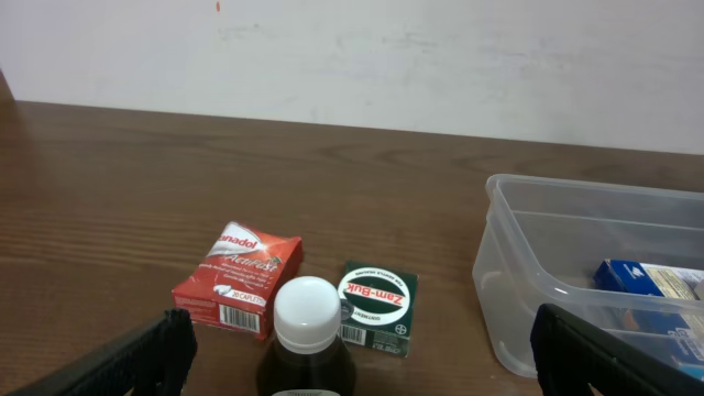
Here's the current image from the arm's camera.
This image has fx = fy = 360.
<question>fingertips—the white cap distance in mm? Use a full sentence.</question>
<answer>The white cap sits 68 millimeters from the gripper's fingertips.</answer>
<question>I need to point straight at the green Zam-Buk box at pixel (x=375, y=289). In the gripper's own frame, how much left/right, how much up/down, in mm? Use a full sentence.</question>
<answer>The sideways and vertical offset from the gripper's axis to the green Zam-Buk box at pixel (x=375, y=289) is 17 millimeters to the right and 115 millimeters down.</answer>
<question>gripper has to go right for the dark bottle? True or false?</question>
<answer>False.</answer>
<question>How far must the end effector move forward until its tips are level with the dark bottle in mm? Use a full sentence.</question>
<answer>Along the tool axis, the dark bottle sits beyond the tool tip by 42 millimeters.</answer>
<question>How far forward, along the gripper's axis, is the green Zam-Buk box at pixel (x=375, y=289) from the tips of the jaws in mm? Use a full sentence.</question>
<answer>In the gripper's forward direction, the gap from the tips to the green Zam-Buk box measures 149 millimeters.</answer>
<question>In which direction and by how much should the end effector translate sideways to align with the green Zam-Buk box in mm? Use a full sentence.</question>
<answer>The TCP must translate sideways to align with the green Zam-Buk box, by 17 millimeters to the right.</answer>
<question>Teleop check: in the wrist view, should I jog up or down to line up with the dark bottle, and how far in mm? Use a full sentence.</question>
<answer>In the tool frame, the up-or-down offset from the tool line to the dark bottle is 69 millimeters down.</answer>
